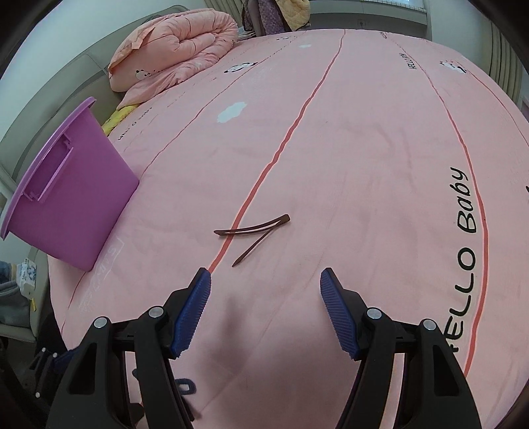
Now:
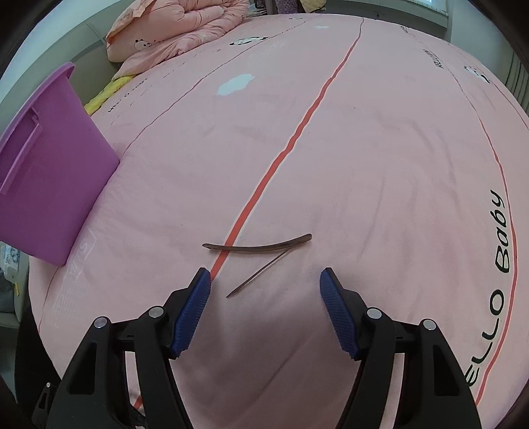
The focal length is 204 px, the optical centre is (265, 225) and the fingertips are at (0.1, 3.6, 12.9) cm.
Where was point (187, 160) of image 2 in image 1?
[198, 176]
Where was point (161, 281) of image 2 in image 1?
[182, 265]
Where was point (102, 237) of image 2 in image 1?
[129, 240]
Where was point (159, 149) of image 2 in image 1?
[174, 169]
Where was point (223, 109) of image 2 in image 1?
[223, 134]
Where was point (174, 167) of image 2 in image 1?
[189, 181]
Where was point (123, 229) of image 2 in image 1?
[149, 231]
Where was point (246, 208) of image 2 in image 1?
[244, 205]
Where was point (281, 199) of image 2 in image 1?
[269, 195]
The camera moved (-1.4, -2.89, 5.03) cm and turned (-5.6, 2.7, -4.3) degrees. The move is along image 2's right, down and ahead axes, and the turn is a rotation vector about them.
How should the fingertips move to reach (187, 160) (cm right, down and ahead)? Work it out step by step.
Match in image 1: (198, 176)
Lens distortion: too large to triangulate
Estimated depth ≈ 18.8 cm
Right of the camera ≈ -7.9 cm
Down from the camera ≈ -6.6 cm
From the fingertips = (right, down, depth) - fingertips = (-7.9, -6.6, 18.8) - (0.1, 3.6, 12.9) = (-8.0, -10.2, 5.9) cm
Would closing now pinch that exact spot? no
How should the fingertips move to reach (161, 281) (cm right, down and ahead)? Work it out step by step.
Match in image 1: (182, 265)
Lens distortion: too large to triangulate
Estimated depth ≈ 13.4 cm
Right of the camera ≈ -7.8 cm
Down from the camera ≈ 4.2 cm
From the fingertips = (right, down, depth) - fingertips = (-7.8, 4.2, 13.4) - (0.1, 3.6, 12.9) = (-7.9, 0.6, 0.5) cm
Would closing now pinch that exact spot? no
